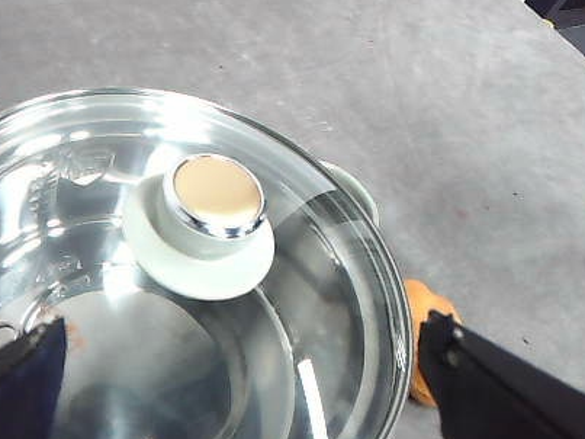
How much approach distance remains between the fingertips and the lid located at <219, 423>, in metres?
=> 0.197 metres
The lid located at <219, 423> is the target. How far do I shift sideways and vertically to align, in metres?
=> 0.014 metres left / 0.181 metres down
